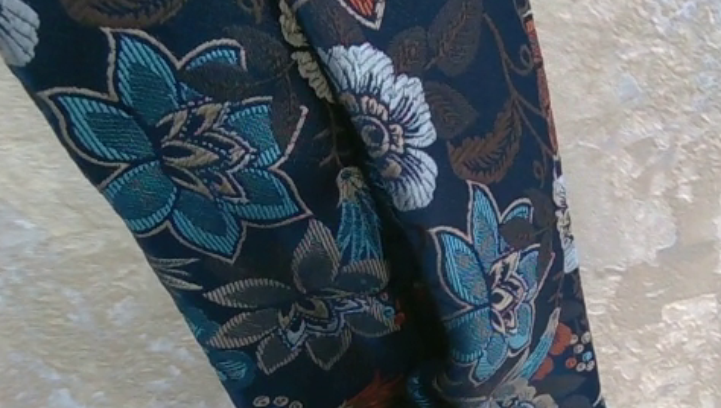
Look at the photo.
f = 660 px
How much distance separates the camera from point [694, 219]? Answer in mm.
approximately 140 mm
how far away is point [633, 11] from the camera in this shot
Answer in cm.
approximately 11.1 cm
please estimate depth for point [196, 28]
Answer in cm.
approximately 8.5 cm
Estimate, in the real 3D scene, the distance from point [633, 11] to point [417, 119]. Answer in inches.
approximately 1.9 in
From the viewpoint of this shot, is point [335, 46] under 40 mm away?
no
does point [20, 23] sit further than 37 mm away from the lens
yes
